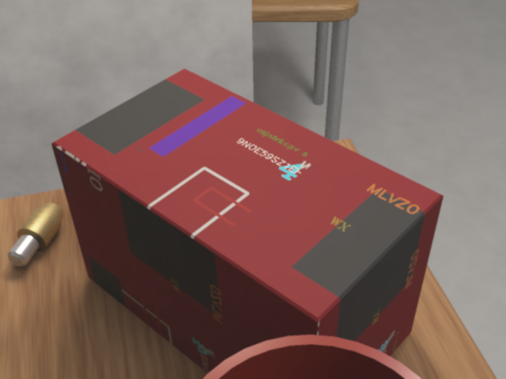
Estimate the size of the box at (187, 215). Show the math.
Actual span ≈ 16.1 cm
Opposite edges: (53, 150), (412, 326)
Span in the image = √((412 - 53)² + (326 - 150)²) = 400 px
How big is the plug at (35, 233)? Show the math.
Actual span ≈ 3.6 cm
Opposite edges: (12, 263), (58, 206)
Span in the image = √((58 - 12)² + (263 - 206)²) = 73 px
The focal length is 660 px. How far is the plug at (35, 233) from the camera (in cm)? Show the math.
Distance = focal length · actual span / span in the image = 660 · 3.6 / 73 = 32.5 cm
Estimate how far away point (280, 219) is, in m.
0.22
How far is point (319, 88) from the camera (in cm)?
164.0
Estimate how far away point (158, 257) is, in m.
0.24
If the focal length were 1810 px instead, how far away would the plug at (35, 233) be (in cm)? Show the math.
Distance = focal length · actual span / span in the image = 1810 · 3.6 / 73 = 89.3 cm
